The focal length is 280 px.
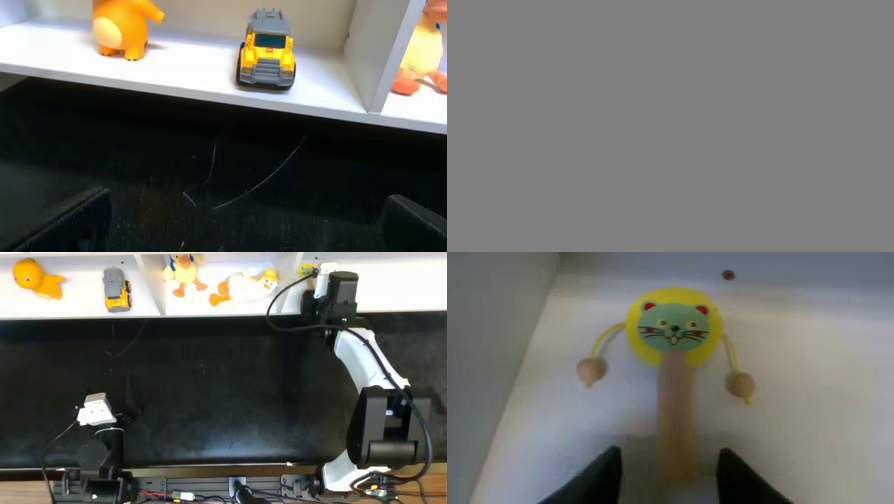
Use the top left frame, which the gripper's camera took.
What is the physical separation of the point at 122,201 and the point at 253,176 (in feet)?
0.476

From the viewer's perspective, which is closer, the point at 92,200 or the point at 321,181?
the point at 92,200

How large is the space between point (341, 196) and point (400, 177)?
9.0 cm

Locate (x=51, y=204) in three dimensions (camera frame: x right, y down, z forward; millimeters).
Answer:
(-171, 78, 285)

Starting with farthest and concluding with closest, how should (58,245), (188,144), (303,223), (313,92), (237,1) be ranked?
(237,1), (188,144), (313,92), (303,223), (58,245)

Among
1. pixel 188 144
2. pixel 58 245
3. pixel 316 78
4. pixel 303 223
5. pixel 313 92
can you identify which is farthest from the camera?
pixel 188 144

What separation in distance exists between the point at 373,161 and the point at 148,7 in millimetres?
341

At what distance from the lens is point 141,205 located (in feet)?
0.950

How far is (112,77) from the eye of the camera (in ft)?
1.049

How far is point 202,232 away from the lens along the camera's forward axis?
0.266 metres

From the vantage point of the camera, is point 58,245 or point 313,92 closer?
point 58,245

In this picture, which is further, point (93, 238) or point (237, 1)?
point (237, 1)

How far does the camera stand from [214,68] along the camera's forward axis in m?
0.354

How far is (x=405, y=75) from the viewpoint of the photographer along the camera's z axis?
324mm

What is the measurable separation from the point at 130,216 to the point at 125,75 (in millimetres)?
155

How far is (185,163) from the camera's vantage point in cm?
34.4

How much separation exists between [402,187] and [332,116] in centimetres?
12.9

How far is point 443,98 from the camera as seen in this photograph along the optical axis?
1.031ft

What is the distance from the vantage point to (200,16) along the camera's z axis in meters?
0.454

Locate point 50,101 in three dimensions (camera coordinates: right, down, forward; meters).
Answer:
(-0.268, -0.038, 0.444)

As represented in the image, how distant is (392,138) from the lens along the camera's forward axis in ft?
1.313

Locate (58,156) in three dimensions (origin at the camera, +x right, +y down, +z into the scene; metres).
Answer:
(-0.199, 0.037, 0.344)
